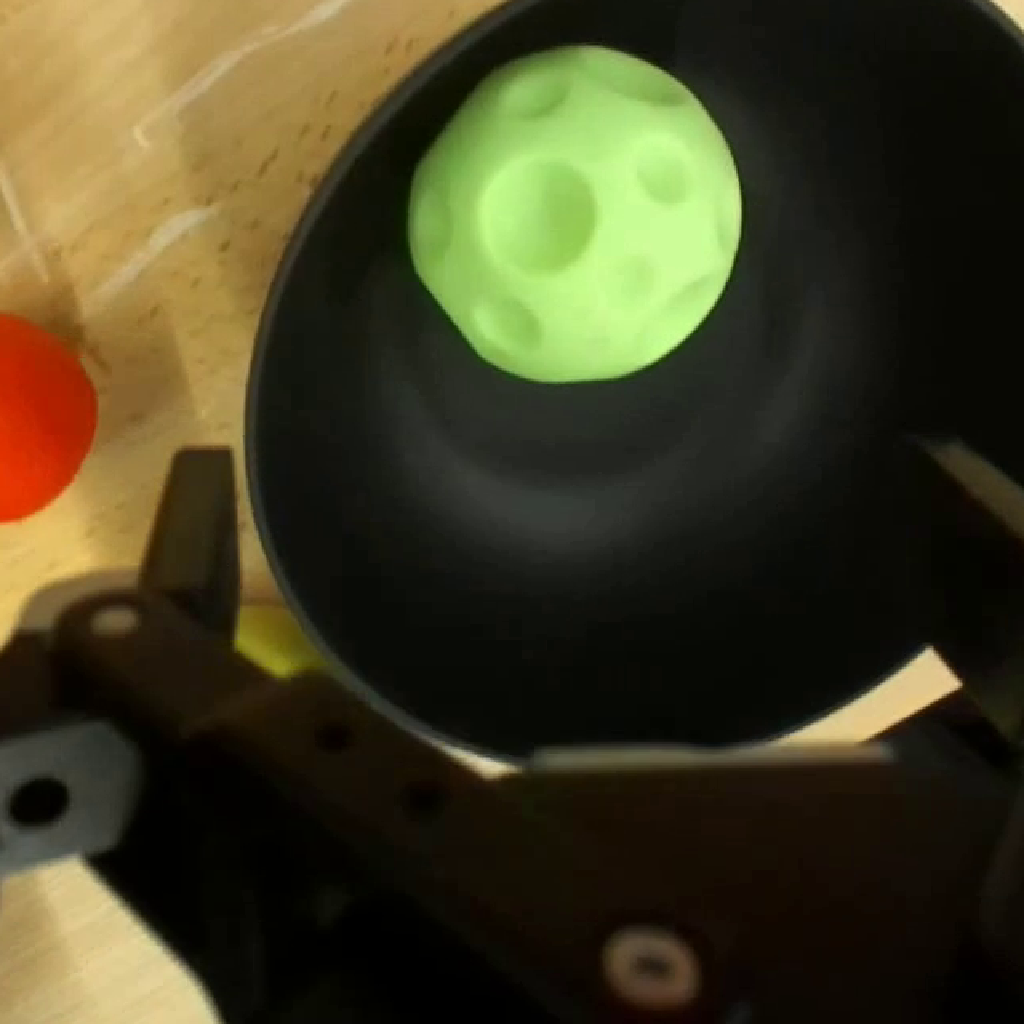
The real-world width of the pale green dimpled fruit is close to 0.060 meters.
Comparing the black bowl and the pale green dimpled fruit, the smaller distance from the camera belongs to the pale green dimpled fruit.
